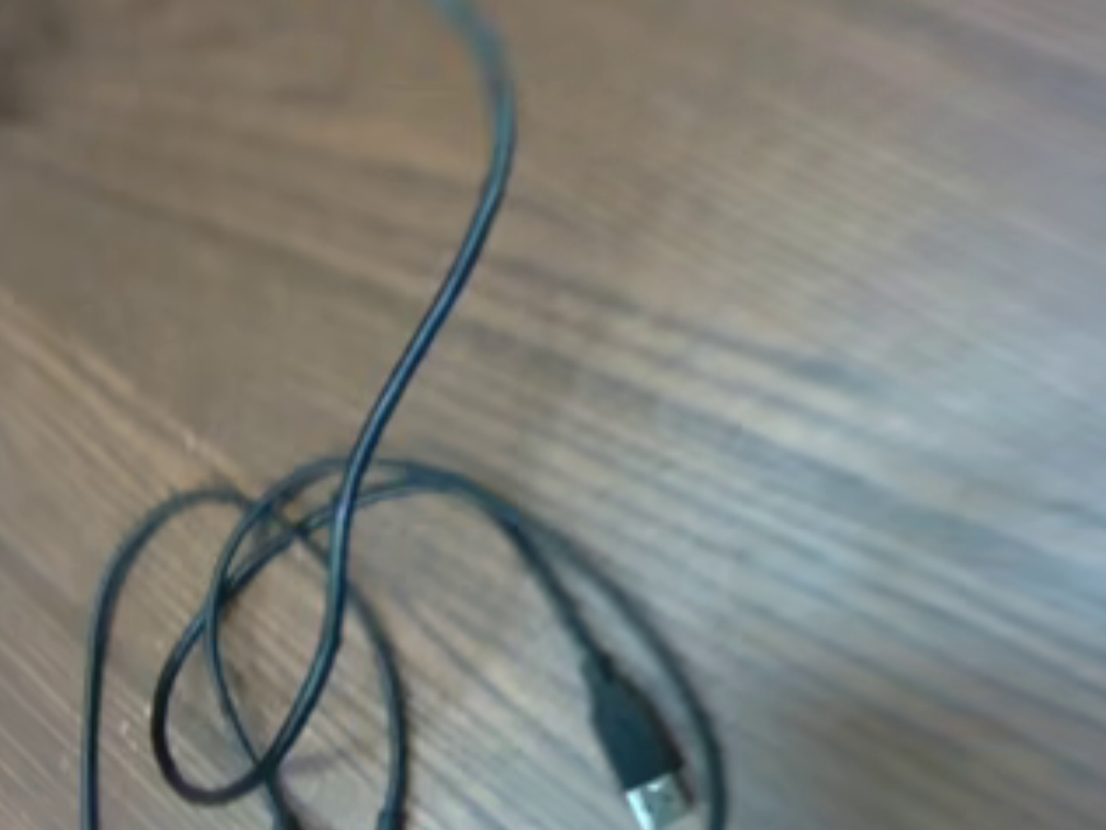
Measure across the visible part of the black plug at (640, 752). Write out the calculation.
True size: about 4.9 cm
Opposite edges: (592, 654), (674, 820)
Apparent size = sqrt((674 - 592)^2 + (820 - 654)^2) = 185 px
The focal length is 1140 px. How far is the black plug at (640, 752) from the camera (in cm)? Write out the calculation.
Distance from the camera = focal length * true size / apparent size = 1140 * 4.9 / 185 = 30.2 cm
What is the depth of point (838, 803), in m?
0.29
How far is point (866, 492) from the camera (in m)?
0.30
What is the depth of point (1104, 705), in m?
0.27
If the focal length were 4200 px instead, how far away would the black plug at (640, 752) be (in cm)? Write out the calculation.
Distance from the camera = focal length * true size / apparent size = 4200 * 4.9 / 185 = 111.2 cm
